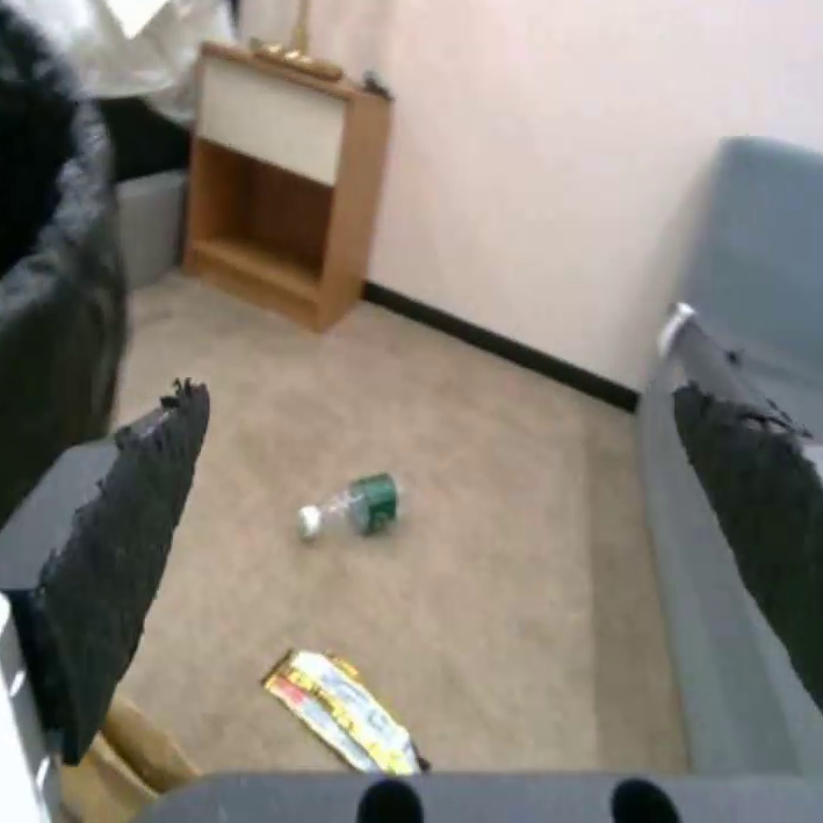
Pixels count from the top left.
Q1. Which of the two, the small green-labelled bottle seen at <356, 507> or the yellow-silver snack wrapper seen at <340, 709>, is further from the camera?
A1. the small green-labelled bottle

